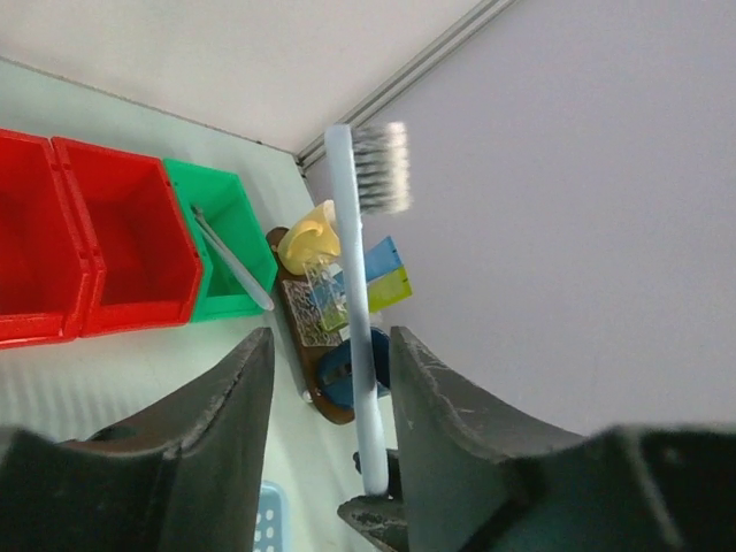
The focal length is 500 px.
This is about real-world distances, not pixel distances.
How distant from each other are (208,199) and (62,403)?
12.39 inches

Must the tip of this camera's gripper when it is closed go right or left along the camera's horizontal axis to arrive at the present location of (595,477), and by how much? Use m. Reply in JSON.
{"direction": "right", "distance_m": 0.028}

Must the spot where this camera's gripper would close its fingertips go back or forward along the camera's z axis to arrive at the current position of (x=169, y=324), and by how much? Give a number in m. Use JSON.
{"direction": "forward", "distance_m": 0.351}

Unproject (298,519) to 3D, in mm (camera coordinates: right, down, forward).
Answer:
(-79, 275, 553)

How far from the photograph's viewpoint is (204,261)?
510mm

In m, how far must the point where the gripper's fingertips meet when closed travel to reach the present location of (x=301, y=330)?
0.532

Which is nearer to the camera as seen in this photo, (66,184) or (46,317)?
(46,317)

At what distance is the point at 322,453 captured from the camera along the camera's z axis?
0.632 m

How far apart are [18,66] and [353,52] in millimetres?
476

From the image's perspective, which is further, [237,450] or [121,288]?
[121,288]

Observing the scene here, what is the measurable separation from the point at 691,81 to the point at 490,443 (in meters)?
0.839

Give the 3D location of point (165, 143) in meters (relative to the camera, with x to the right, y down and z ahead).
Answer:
(-0.290, -0.190, 0.688)

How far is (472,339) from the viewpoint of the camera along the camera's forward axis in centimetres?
86.9

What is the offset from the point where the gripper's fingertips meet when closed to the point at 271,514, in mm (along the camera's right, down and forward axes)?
(-74, 192, 283)

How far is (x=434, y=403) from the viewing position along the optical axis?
88mm

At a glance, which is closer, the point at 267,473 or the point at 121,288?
the point at 121,288

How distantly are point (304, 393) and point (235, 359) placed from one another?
0.556 metres

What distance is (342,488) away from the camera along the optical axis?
63.2 centimetres

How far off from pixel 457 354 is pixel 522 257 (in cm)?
20.3

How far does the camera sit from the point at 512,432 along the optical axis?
0.239ft

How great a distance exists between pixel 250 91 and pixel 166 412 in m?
0.778

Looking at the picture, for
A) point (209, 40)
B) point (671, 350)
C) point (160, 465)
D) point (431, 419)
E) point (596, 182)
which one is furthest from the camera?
point (596, 182)

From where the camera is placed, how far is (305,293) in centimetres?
71.8

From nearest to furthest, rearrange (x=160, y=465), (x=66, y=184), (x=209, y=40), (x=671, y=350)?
(x=160, y=465) → (x=66, y=184) → (x=209, y=40) → (x=671, y=350)

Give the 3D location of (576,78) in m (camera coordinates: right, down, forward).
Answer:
(0.324, -0.308, 0.790)

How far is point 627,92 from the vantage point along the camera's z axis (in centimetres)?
75.7

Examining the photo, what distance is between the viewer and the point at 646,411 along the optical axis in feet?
2.440
